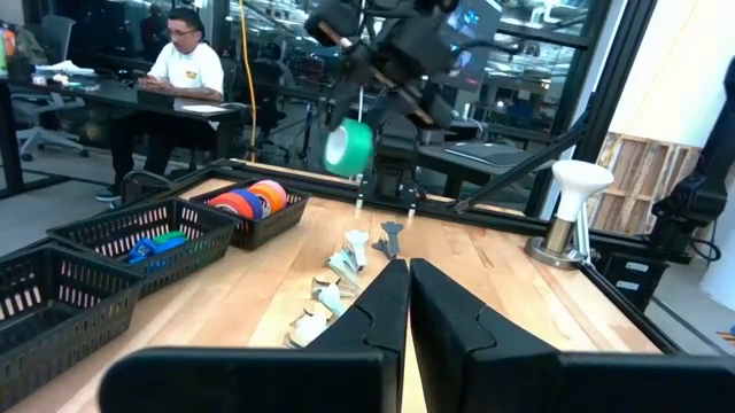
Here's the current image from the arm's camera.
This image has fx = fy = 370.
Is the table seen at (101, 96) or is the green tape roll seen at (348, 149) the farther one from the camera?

The table

